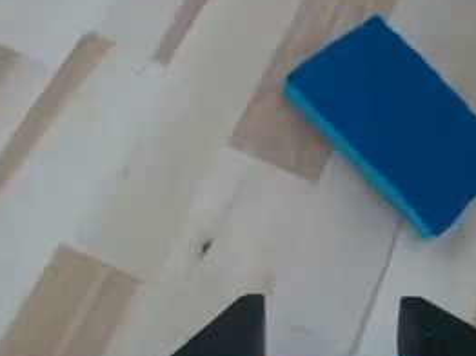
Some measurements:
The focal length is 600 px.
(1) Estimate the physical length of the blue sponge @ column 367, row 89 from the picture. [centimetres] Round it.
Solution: about 10 centimeters
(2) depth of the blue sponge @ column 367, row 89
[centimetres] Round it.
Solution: about 28 centimeters
